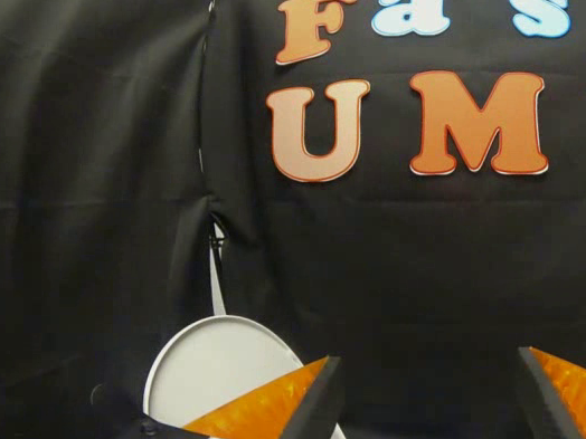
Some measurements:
Report the depth value at pixel [423, 411]. Use cm.

It's about 102.9 centimetres away.

Report the depth value at pixel [359, 177]. Use cm.

It's about 100.1 centimetres away.

Report the depth value at pixel [156, 25]. Use cm.

It's about 95.5 centimetres away.

Report the depth value at pixel [564, 347]. Use cm.

It's about 79.2 centimetres away.

Report the depth value at pixel [207, 232]. Use cm.

It's about 122.5 centimetres away.

